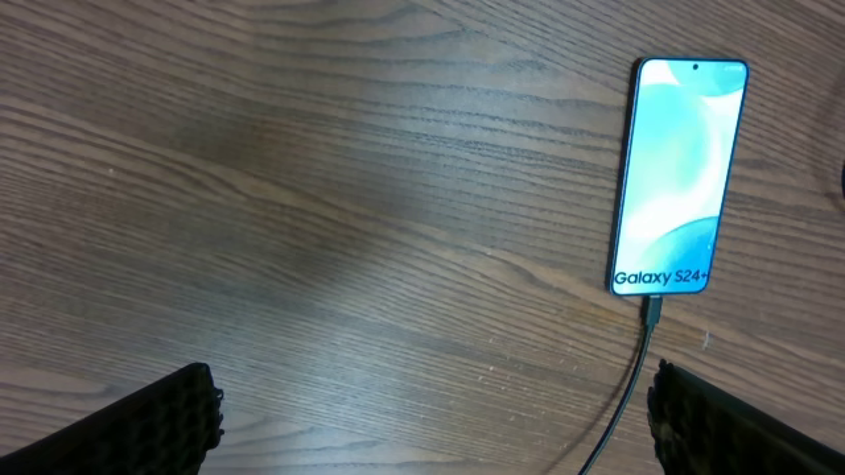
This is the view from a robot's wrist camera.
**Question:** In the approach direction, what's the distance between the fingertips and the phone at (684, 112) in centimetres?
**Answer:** 21.0

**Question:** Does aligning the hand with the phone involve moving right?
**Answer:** yep

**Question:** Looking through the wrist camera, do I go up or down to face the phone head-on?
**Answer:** up

